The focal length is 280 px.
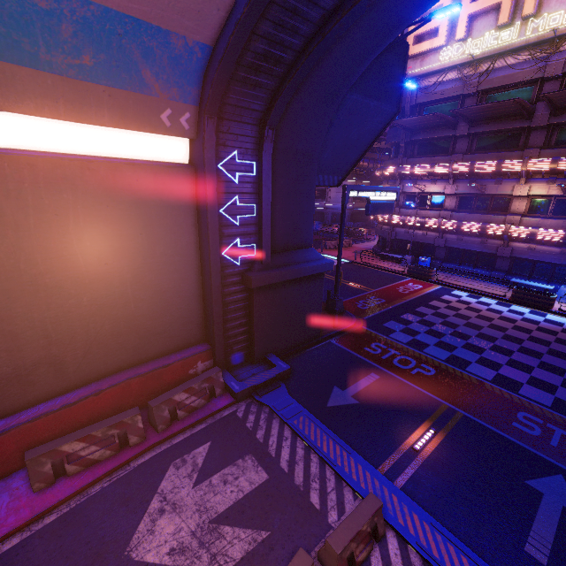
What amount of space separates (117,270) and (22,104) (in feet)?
13.7

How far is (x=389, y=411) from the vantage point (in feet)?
31.7

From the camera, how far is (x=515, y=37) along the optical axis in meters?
19.4

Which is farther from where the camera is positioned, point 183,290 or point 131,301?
point 183,290

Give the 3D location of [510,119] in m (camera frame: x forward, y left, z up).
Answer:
(21.09, -16.97, 12.16)

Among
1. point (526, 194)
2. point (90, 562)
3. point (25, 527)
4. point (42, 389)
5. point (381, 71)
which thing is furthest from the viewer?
point (526, 194)

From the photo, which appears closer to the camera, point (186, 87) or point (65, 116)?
point (65, 116)

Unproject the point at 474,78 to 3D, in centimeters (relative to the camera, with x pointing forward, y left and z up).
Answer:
(2186, -1479, 1581)

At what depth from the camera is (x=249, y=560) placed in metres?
5.71

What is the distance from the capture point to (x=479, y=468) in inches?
305

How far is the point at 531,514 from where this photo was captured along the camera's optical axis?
666cm

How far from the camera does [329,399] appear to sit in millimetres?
10172

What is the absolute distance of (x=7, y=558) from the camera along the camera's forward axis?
564cm

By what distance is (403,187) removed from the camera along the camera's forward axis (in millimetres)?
28328

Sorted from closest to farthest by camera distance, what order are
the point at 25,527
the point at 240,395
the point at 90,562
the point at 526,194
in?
the point at 90,562 → the point at 25,527 → the point at 240,395 → the point at 526,194

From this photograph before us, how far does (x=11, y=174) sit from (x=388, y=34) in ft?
34.4

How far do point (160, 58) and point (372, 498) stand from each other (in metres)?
11.2

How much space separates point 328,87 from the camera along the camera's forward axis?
9.55 metres

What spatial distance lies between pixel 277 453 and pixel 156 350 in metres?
5.19

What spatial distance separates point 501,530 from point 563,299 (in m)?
20.1

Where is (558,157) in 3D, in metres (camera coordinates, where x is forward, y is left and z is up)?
(18.98, -18.48, 8.39)

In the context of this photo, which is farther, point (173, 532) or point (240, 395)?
point (240, 395)

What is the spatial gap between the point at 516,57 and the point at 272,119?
75.0 feet
